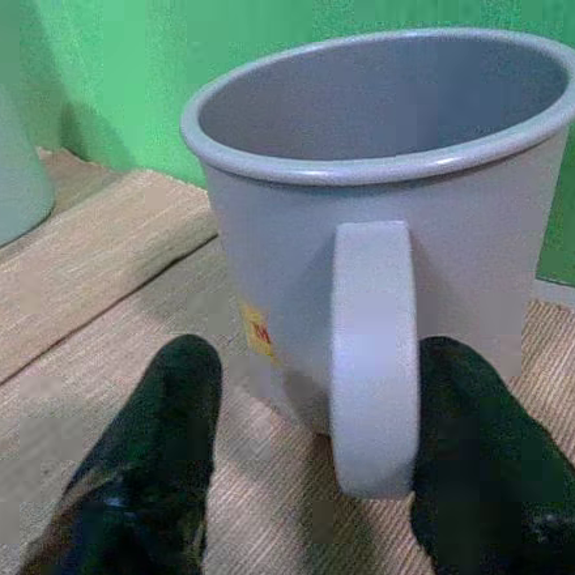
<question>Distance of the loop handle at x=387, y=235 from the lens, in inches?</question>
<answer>3.7 inches</answer>
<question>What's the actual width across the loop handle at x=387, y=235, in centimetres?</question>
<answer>1.2 centimetres</answer>
